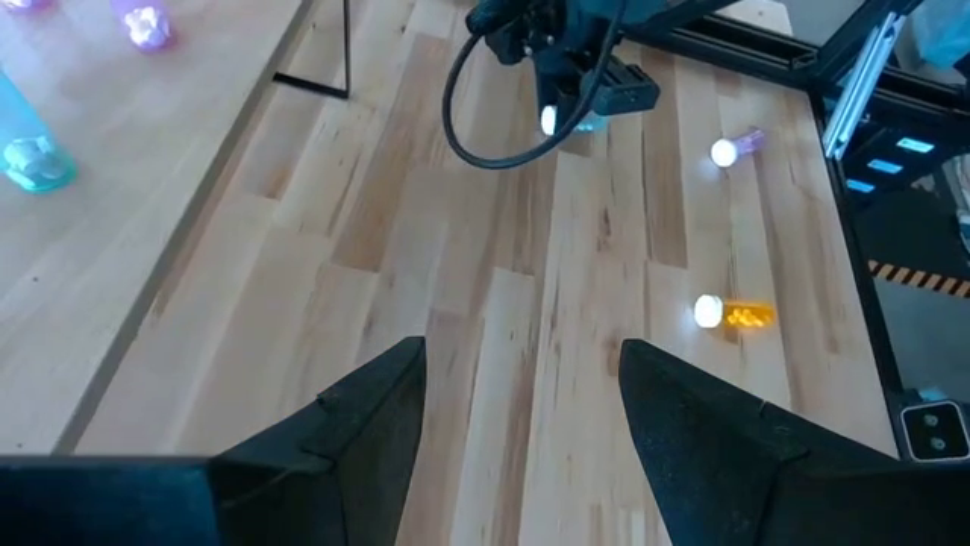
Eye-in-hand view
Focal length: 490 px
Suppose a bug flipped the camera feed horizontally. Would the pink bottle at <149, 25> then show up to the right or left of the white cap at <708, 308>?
right

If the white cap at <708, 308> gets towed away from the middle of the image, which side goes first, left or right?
right

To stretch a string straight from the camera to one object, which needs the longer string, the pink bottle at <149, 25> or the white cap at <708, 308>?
the white cap

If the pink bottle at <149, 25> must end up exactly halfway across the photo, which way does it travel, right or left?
right

